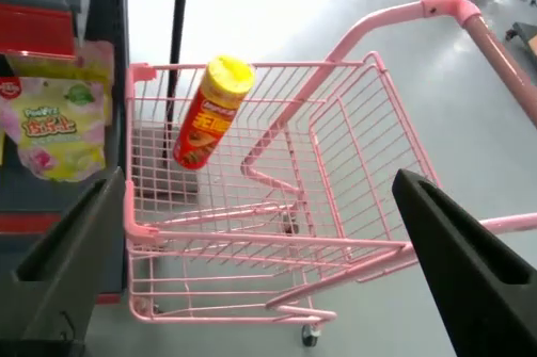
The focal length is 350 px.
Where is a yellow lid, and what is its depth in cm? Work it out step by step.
Position in the image: (230, 75)
Edges: (207, 67), (253, 82)
Apparent span = √((253 − 207)² + (82 − 67)²) = 48 px
Actual span ≈ 6.5 cm
Distance from the camera = focal length × actual span / apparent span = 350 × 6.5 / 48 = 47.4 cm
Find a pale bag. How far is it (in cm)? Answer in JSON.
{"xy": [50, 122], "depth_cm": 55.8}
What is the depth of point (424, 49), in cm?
225.2
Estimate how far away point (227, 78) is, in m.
0.474
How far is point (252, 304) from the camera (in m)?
1.139
